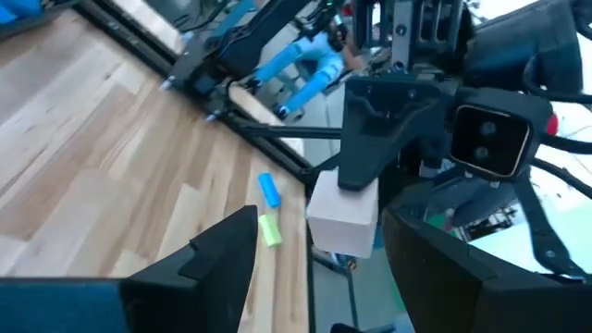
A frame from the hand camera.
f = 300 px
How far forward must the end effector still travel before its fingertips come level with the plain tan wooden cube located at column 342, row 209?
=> ~0.034 metres.
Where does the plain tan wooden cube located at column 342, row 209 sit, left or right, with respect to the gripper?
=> Right.
